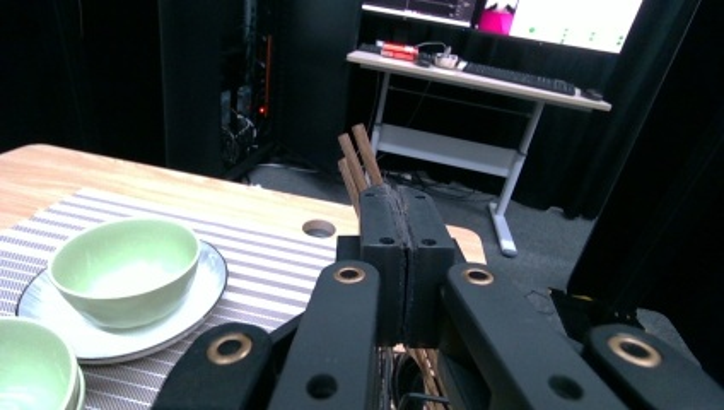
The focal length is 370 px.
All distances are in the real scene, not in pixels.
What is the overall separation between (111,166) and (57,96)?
100.9cm

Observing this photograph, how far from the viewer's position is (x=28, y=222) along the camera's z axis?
18.64 inches

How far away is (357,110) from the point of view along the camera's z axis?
2081 millimetres

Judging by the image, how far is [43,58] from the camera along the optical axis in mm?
1250

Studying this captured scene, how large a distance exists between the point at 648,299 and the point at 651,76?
1122mm

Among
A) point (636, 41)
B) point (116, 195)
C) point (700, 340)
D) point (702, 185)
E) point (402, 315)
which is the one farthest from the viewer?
point (636, 41)

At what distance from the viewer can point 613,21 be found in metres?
1.46

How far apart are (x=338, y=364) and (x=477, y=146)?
197.6 cm

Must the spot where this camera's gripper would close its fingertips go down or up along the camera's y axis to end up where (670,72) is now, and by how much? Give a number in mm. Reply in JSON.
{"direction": "up", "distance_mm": 377}

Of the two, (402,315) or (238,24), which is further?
(238,24)

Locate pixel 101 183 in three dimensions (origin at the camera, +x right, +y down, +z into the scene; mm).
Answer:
(-405, -34, 577)

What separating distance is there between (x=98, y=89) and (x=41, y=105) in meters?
0.19

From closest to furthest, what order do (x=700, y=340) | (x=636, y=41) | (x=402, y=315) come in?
(x=402, y=315), (x=700, y=340), (x=636, y=41)

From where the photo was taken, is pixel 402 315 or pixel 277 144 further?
pixel 277 144

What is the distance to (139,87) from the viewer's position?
142.2 centimetres

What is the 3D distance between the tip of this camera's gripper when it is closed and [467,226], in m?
1.88

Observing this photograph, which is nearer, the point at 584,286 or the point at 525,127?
the point at 584,286

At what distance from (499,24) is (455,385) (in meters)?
1.86

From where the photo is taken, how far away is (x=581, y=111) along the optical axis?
1.92 meters

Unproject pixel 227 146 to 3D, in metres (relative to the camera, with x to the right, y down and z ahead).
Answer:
(-0.645, -0.287, 1.803)

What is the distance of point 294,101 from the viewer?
1997 millimetres

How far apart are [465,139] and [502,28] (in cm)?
58.8

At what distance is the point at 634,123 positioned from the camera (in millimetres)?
1899

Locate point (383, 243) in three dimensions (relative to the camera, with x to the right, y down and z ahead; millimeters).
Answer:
(5, 9, 84)

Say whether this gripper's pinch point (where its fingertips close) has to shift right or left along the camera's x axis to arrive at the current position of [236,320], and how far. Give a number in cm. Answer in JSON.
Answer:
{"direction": "left", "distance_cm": 13.8}

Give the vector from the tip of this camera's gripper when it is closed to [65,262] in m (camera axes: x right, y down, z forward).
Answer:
(-0.278, 0.046, 0.223)

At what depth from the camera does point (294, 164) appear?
88.05 inches
